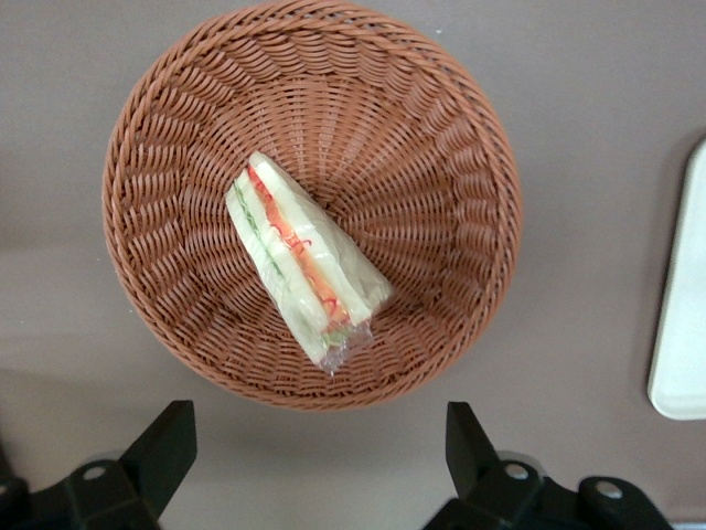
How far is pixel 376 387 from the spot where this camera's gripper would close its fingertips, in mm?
191

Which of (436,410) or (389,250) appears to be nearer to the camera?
(389,250)

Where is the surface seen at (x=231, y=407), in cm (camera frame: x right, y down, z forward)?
(-12.2, 13.4, 41.8)

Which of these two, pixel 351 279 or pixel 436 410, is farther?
pixel 436 410

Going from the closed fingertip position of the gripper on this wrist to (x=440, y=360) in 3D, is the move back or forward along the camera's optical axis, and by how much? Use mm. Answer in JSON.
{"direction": "forward", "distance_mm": 169}

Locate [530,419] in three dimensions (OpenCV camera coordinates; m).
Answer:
(0.170, 0.144, 0.415)

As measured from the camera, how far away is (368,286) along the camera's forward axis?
26.9 cm

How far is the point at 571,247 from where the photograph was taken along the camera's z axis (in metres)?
0.354

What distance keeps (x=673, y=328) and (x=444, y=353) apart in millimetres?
221

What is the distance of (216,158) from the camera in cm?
32.2

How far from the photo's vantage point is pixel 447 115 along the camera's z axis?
0.930 ft

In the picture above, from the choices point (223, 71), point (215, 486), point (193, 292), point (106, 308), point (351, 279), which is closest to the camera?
point (351, 279)

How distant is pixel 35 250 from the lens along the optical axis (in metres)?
0.364

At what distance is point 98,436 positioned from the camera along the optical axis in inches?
17.06

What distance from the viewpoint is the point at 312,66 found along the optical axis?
295 millimetres

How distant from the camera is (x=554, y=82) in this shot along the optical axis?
1.019 feet

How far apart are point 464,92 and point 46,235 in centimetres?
35.2

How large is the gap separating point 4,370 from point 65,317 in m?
0.092

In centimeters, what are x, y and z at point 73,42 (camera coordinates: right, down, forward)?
(-20.4, -16.5, 30.8)

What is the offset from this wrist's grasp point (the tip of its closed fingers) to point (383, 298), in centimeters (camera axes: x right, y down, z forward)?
(3.0, -3.4, 11.4)

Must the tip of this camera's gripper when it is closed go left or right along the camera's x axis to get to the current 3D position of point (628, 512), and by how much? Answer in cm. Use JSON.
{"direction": "right", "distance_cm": 6.9}

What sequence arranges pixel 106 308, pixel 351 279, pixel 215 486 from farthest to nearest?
pixel 215 486 > pixel 106 308 > pixel 351 279

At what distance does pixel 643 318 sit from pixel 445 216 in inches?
8.14

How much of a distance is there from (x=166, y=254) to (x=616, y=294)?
14.85 inches

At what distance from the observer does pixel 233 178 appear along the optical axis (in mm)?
324

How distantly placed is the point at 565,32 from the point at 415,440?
0.371 m

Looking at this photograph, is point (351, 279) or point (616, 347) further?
point (616, 347)
